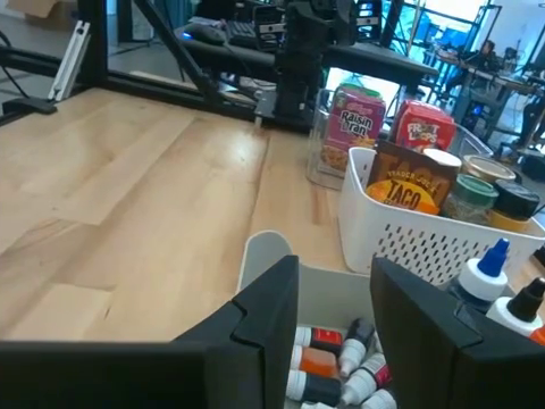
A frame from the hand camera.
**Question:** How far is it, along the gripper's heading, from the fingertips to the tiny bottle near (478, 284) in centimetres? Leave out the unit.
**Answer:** 10.8

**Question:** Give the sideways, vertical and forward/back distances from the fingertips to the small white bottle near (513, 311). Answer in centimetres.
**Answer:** right: 10.7 / down: 7.4 / forward: 7.9

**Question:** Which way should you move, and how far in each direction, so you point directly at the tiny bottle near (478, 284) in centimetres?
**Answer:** right: 9.9 / down: 7.4

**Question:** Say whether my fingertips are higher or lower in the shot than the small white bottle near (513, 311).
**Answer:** higher

